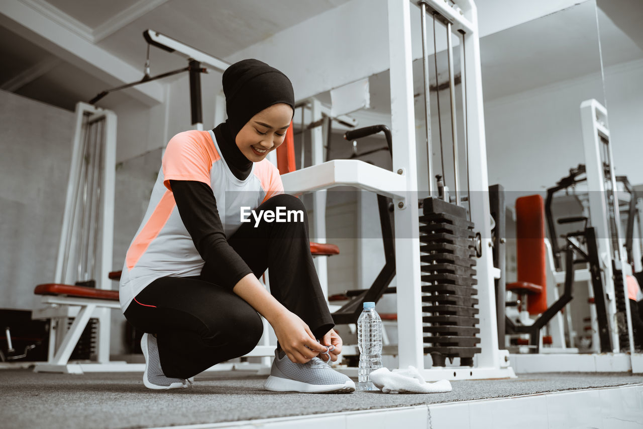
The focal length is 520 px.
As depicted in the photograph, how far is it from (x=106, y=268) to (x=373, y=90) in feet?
7.80

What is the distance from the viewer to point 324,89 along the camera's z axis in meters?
3.62

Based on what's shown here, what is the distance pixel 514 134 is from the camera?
2725 mm

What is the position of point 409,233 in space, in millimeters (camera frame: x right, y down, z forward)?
(264, 58, 1566)

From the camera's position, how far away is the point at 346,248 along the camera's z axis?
3.47 m

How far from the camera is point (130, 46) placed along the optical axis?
425 centimetres

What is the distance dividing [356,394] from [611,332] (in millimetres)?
2046

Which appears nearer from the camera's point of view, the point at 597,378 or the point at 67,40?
the point at 597,378

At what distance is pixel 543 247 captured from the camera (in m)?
3.00

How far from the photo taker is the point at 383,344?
11.4 feet

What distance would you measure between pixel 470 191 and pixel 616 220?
112cm

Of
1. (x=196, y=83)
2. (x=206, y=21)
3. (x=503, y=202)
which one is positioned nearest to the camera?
(x=503, y=202)

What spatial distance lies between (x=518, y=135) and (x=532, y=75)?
13.7 inches

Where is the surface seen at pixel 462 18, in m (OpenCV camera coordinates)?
(0.56, -0.79, 2.08)

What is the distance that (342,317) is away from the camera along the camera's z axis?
2.12 m

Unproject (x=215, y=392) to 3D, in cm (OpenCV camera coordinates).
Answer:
(-23, 39, 114)

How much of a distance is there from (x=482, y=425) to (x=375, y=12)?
9.98ft

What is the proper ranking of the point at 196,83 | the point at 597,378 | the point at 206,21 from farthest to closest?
1. the point at 206,21
2. the point at 196,83
3. the point at 597,378

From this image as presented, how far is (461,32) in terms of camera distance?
2.16 metres

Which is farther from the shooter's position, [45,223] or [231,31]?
[45,223]

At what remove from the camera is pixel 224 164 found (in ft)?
3.98

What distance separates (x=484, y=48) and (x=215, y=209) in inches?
92.2

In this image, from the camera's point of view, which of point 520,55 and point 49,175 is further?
point 49,175
